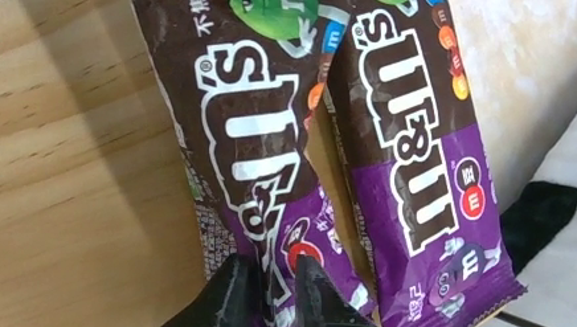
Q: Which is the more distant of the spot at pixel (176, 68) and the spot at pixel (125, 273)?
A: the spot at pixel (125, 273)
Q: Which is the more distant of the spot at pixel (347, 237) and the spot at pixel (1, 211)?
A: the spot at pixel (347, 237)
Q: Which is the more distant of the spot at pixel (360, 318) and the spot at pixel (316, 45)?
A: the spot at pixel (316, 45)
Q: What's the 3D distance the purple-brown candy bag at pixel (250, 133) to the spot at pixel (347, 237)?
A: approx. 6.4 centimetres
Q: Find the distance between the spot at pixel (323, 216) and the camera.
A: approx. 14.3 centimetres
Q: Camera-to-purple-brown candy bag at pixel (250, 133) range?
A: approx. 12.6 centimetres
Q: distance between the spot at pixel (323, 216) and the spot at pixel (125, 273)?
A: approx. 5.7 centimetres
